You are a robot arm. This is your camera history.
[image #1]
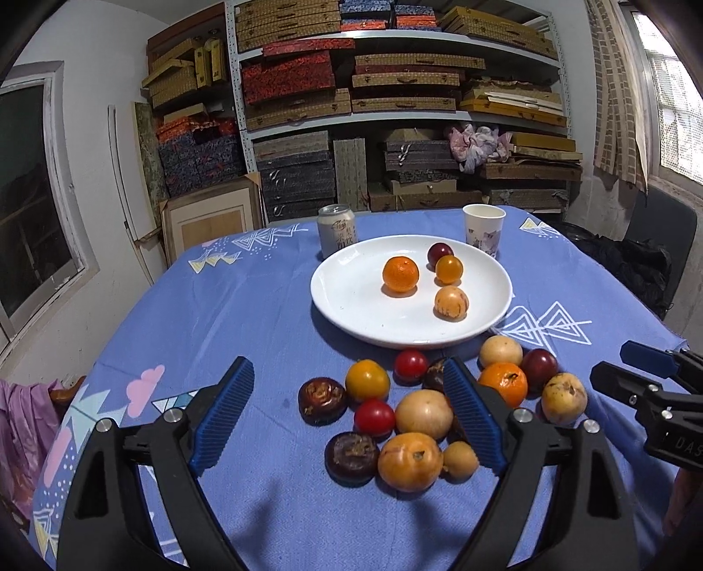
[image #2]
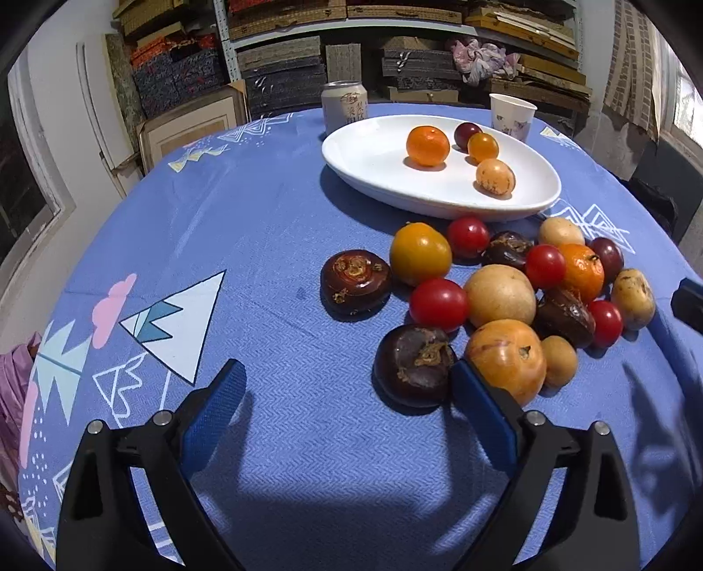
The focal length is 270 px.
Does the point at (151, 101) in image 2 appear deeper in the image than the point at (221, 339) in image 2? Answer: Yes.
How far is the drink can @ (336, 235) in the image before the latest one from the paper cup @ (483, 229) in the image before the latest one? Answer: Approx. 23.3 cm.
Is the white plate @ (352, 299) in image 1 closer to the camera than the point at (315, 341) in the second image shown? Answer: No.
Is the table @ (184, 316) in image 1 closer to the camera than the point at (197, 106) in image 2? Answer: Yes.
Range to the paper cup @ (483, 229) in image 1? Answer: Approx. 36.8 cm.
